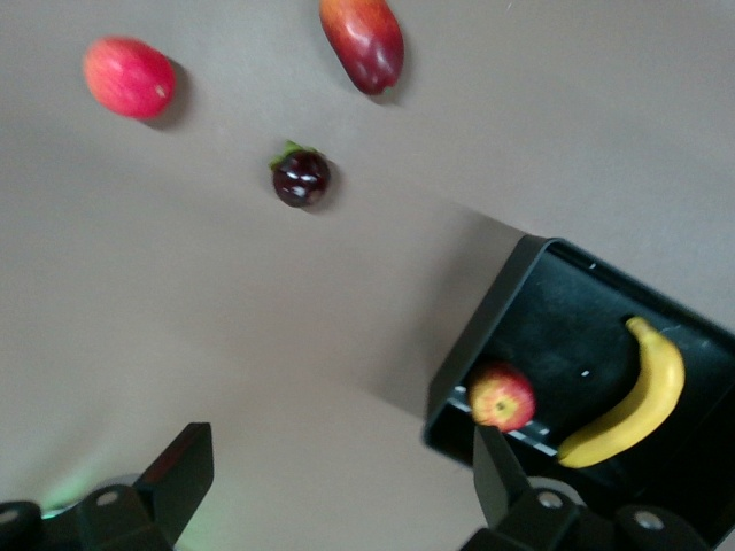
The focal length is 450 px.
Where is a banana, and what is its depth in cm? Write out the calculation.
Pixel: (616, 431)
Opposite edges: (597, 463), (665, 337)
Span in pixels = √((665 - 597)² + (463 - 337)²) = 143 px
Actual span ≈ 15.9 cm
Depth = focal length · actual span / span in pixels = 450 · 15.9 / 143 = 50.0 cm
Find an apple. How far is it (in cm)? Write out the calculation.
Pixel: (501, 398)
Opposite edges: (492, 362), (509, 431)
Span in pixels = √((509 - 492)² + (431 - 362)²) = 71 px
Actual span ≈ 7.4 cm
Depth = focal length · actual span / span in pixels = 450 · 7.4 / 71 = 46.9 cm
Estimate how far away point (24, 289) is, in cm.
55.3
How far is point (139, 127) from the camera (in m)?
0.494
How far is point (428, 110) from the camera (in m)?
0.465
